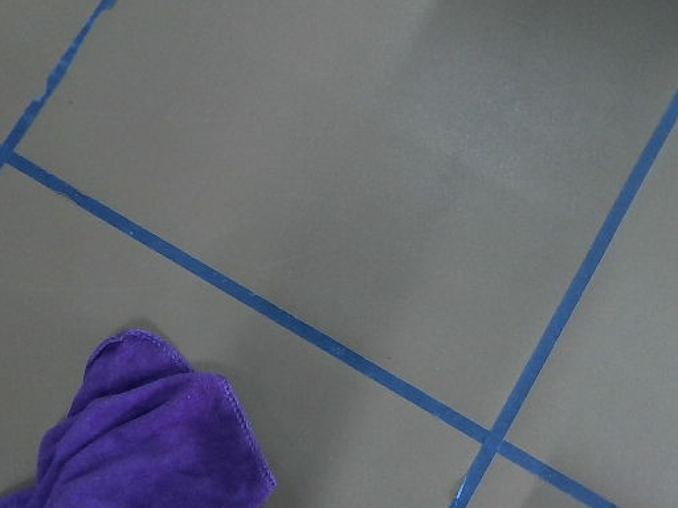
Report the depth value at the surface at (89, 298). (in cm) 42.9
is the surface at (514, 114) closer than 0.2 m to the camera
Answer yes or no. No
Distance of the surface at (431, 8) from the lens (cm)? 45.8
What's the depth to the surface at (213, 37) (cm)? 45.9
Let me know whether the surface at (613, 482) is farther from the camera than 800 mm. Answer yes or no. No
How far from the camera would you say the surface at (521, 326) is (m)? 0.418
